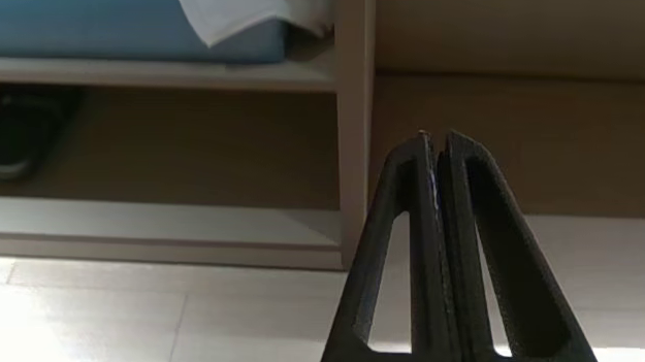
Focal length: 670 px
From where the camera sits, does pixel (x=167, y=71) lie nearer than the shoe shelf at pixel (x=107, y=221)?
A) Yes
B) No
A
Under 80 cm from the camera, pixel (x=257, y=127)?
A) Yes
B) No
B
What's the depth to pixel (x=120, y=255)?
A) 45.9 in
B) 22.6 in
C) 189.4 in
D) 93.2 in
A
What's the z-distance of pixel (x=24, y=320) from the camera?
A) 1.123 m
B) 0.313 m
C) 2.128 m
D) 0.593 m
A
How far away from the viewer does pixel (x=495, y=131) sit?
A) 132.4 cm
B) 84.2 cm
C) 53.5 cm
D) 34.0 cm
A
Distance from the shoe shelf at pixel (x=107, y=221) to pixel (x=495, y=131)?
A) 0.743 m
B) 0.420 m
A
